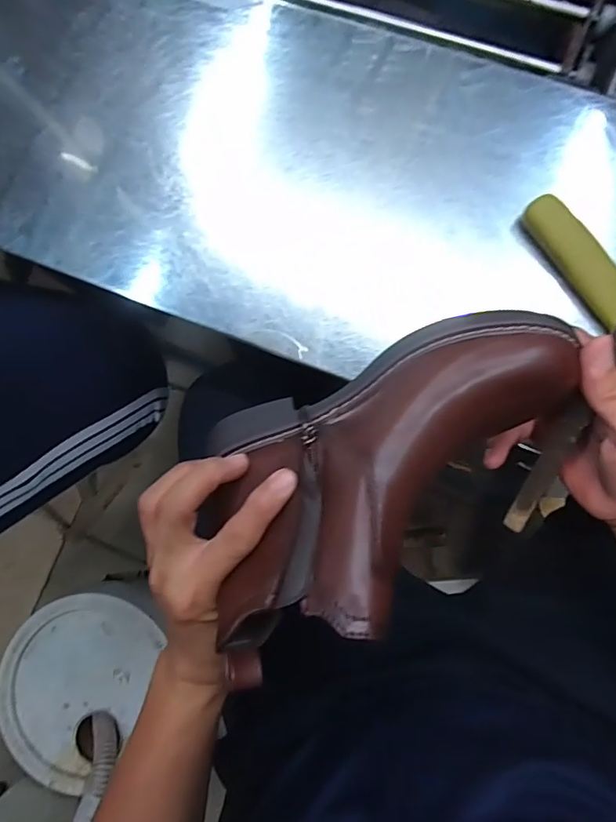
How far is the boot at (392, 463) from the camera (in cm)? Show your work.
Endpoints: (197, 532), (579, 358)
Physical size ≈ 24.9 cm
Size in pixels = √((579 - 197)² + (532 - 358)²) = 420 px
Focal length ≈ 500 px
Depth = focal length × physical size / size in pixels = 500 × 24.9 / 420 = 29.6 cm
